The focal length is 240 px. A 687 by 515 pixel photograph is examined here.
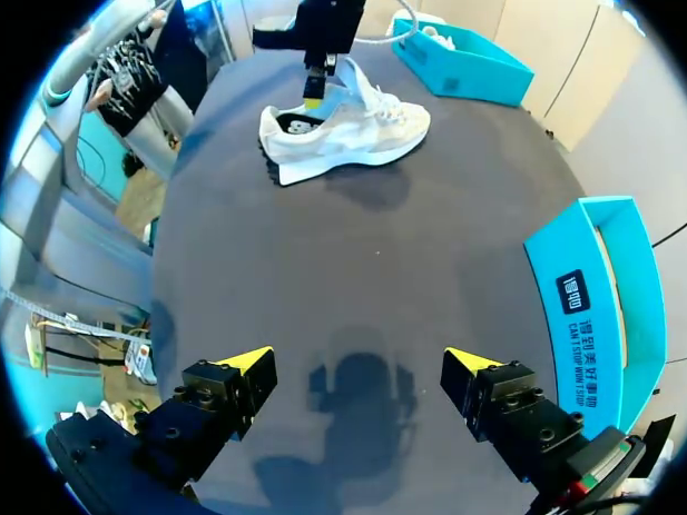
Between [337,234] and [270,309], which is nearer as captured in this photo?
[270,309]

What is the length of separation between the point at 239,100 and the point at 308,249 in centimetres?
51.1

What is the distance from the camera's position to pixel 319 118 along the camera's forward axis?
32.9 cm

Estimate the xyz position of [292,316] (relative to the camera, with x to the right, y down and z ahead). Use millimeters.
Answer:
(-66, 75, 288)

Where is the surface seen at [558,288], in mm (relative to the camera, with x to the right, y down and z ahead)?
(304, 41, 226)

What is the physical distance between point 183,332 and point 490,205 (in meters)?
0.533

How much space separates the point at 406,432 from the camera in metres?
0.226

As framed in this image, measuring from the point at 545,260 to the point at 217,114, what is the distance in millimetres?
782

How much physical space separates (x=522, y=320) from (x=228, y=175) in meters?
0.550

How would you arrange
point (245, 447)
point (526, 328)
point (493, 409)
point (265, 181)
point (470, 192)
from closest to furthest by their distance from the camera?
point (493, 409)
point (245, 447)
point (526, 328)
point (470, 192)
point (265, 181)

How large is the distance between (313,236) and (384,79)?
1.583ft

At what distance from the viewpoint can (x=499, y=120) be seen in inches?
16.24

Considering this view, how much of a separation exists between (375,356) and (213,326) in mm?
229

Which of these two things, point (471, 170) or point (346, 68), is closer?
point (346, 68)

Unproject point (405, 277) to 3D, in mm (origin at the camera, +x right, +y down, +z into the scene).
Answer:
(81, 26, 296)

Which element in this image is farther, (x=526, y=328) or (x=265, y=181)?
(x=265, y=181)

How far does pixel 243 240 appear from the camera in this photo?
1.086 feet

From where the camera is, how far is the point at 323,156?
33.0 centimetres

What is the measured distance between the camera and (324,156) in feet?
1.083

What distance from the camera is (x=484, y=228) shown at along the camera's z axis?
1.027 ft

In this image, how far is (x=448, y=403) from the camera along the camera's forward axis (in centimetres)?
23.4

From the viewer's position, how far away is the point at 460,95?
0.433 metres

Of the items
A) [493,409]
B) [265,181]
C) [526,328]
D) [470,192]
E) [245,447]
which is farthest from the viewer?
[265,181]
